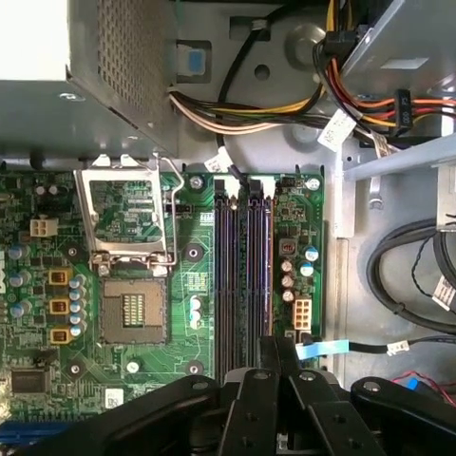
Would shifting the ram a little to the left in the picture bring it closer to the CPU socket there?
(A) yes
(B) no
(A)
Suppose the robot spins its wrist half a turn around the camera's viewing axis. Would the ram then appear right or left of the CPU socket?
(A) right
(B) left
(B)
